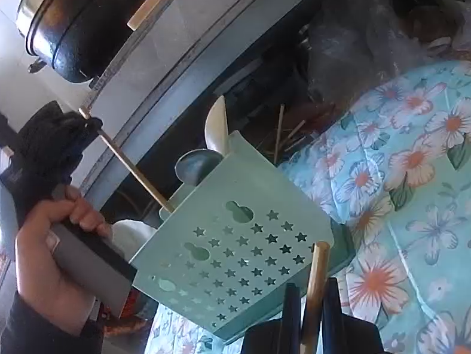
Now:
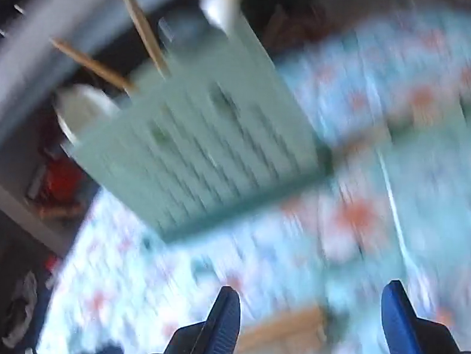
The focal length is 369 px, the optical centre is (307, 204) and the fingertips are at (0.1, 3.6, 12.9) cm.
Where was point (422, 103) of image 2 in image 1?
[415, 164]
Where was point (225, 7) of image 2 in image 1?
[220, 136]
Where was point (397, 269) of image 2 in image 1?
[418, 321]
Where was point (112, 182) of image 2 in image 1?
[165, 297]
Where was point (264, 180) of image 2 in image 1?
[294, 270]
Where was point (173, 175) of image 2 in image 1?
[215, 281]
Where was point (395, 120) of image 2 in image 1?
[395, 186]
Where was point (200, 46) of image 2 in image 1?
[209, 173]
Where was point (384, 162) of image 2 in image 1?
[392, 227]
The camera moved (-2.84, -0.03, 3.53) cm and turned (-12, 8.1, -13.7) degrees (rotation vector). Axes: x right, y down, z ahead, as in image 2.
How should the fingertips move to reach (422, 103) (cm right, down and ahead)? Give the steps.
Match in image 1: (415, 164)
Lens distortion: too large to triangulate
Estimated depth ~ 28.3 cm
Right of the camera ~ 9.4 cm
Down from the camera ~ -8.2 cm
Offset = (right, down, depth) - fingertips = (9.4, -8.2, 28.3) - (0.1, 3.6, 12.9) = (9.3, -11.8, 15.4) cm
Between the fingers? no
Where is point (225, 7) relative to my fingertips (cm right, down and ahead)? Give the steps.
Match in image 1: (220, 136)
Lens distortion: too large to triangulate
Estimated depth ~ 19.4 cm
Right of the camera ~ -4.9 cm
Down from the camera ~ -11.7 cm
Offset = (right, down, depth) - fingertips = (-4.9, -11.7, 19.4) - (0.1, 3.6, 12.9) = (-5.0, -15.3, 6.5) cm
Between the fingers? no
